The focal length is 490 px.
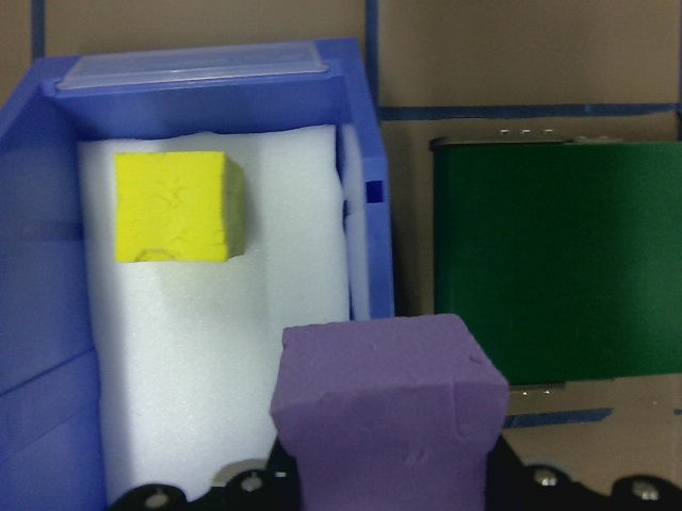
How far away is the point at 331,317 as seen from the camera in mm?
332

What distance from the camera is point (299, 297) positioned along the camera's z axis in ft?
1.08

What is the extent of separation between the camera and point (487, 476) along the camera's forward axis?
0.12 m

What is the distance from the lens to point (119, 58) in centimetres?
30.3

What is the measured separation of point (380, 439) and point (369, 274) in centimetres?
11.4

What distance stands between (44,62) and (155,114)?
0.07m

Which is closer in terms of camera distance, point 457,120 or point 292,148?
point 292,148

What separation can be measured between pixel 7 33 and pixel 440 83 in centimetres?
31.0

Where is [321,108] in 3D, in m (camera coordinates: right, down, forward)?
(-0.016, -0.095, 0.317)

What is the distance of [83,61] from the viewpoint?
0.30 metres

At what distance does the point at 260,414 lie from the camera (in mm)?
331

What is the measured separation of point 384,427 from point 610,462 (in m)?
0.34

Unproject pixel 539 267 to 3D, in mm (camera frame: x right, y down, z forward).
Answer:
(119, 7, 303)

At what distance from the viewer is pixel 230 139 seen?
12.83 inches

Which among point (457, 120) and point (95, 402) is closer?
point (95, 402)

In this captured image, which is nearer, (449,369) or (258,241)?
(449,369)

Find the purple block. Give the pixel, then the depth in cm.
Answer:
(388,410), 12.4 cm

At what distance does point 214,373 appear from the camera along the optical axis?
12.90 inches
